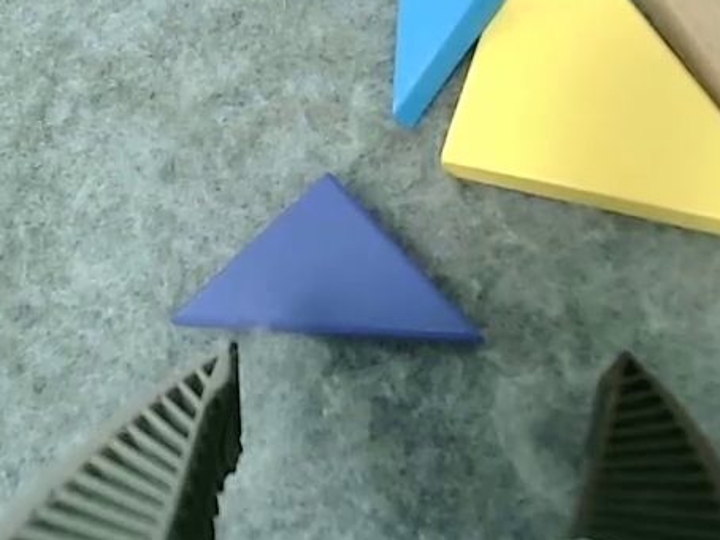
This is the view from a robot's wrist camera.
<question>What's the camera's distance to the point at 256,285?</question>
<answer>About 6.0 inches.</answer>
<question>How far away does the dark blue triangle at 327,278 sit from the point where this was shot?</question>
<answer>About 5.8 inches from the camera.</answer>
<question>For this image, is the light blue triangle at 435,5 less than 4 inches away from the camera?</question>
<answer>no</answer>
